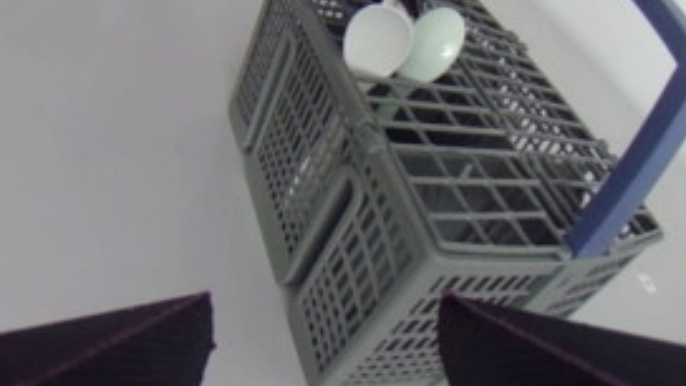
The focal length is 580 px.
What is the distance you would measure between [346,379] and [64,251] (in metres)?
0.149

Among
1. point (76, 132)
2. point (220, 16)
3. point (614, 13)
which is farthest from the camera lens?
point (614, 13)

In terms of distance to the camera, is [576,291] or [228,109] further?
[228,109]

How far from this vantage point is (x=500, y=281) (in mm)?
209

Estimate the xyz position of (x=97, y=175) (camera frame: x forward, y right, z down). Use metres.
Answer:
(0.299, -0.137, -0.009)

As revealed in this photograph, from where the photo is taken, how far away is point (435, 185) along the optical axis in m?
0.204

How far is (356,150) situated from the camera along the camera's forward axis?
22.6 centimetres

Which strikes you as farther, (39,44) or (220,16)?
(220,16)

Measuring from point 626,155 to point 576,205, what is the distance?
50 mm

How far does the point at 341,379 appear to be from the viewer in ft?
0.803

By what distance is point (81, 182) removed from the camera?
29.2 cm

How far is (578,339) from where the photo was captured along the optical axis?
3.06 inches

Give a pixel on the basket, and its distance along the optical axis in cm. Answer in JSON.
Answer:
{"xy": [407, 213], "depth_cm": 19.1}

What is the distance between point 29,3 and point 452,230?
14.61 inches

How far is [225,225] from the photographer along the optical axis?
0.311 meters

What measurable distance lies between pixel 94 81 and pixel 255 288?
18.0 cm

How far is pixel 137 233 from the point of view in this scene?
285 mm

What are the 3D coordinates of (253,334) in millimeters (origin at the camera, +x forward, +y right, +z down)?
(271, -43, 69)
